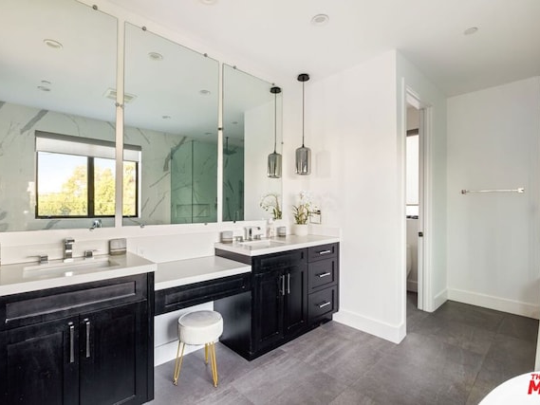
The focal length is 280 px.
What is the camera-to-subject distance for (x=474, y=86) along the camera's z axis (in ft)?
11.3

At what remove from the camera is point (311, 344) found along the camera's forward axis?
8.43ft

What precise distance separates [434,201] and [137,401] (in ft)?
11.5

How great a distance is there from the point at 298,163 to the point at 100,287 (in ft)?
7.45

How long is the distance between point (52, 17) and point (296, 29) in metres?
1.74

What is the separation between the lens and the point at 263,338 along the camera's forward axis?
2.32m

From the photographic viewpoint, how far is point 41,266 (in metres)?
1.68

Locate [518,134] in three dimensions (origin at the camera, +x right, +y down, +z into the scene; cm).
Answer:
(288, -79, 327)

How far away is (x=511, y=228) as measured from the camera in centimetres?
332

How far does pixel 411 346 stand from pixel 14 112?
11.4 feet

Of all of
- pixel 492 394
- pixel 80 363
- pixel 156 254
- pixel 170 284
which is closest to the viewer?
pixel 492 394

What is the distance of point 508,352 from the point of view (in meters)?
2.43

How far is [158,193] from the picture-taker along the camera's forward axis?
228cm

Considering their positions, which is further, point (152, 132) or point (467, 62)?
point (467, 62)

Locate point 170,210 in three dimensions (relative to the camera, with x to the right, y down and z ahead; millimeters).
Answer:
(-835, 64, 2349)

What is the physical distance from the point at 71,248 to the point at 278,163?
2.16 meters

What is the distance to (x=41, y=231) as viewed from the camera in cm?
178

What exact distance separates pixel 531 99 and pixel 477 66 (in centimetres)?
87

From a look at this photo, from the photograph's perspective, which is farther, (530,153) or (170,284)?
(530,153)

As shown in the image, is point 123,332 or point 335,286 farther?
point 335,286

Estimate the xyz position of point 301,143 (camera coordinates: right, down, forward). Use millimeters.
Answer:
(379, -712, 3407)

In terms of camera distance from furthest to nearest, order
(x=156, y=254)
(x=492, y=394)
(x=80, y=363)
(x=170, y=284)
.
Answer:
(x=156, y=254), (x=170, y=284), (x=80, y=363), (x=492, y=394)

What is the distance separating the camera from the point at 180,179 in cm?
243
